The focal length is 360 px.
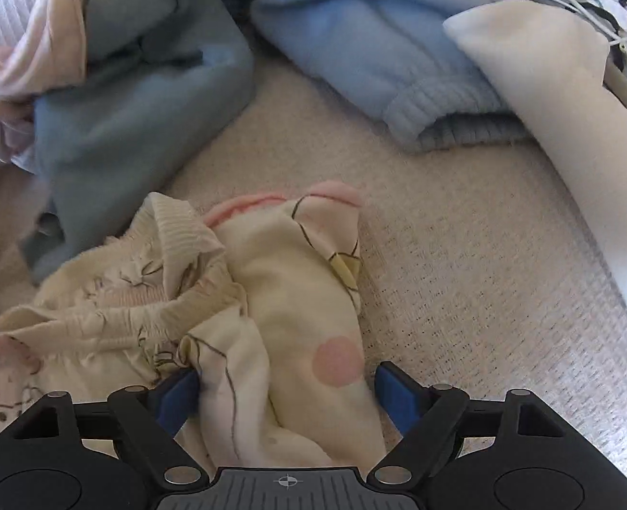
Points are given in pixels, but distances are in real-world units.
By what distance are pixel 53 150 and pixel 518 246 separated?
0.867 feet

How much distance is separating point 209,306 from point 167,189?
0.110 meters

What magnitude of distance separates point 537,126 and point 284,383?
0.591ft

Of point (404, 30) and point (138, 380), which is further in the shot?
point (404, 30)

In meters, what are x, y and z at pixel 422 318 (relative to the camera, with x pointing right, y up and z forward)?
(0.049, -0.028, 0.154)

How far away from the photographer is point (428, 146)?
0.621 ft

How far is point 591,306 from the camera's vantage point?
0.487 feet

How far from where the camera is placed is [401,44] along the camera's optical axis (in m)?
0.177

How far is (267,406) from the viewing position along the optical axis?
0.115m

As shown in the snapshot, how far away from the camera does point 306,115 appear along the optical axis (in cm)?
21.7

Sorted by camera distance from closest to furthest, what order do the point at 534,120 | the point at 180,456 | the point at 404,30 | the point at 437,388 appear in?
the point at 180,456 → the point at 437,388 → the point at 534,120 → the point at 404,30

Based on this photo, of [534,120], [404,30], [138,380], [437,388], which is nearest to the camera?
[437,388]

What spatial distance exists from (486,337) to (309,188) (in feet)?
0.385

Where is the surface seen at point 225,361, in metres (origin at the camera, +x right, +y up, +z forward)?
(-0.030, -0.035, 0.114)

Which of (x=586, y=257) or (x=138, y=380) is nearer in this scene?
(x=138, y=380)

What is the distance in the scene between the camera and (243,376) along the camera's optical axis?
111 mm

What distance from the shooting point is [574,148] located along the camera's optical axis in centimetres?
14.1

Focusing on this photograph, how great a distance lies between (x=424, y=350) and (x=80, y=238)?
7.37 inches

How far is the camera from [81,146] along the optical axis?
0.539ft

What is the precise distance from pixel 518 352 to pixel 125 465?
16.1cm

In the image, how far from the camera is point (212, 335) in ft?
0.390

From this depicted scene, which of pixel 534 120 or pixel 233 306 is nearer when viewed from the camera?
pixel 233 306

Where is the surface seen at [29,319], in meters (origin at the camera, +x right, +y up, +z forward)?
(-0.128, -0.026, 0.122)
